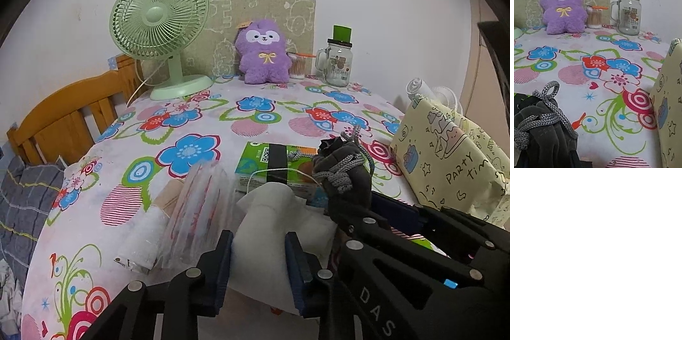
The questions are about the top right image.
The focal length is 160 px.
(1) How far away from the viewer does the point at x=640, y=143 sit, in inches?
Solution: About 6.5 inches
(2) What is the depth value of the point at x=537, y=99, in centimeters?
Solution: About 10.9 centimeters
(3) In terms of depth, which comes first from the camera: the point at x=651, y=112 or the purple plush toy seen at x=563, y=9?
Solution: The point at x=651, y=112
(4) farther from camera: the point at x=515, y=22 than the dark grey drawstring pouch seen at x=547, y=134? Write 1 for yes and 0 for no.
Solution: 1
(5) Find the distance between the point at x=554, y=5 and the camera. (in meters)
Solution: About 0.443 meters
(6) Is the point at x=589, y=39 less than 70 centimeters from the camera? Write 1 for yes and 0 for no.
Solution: 1
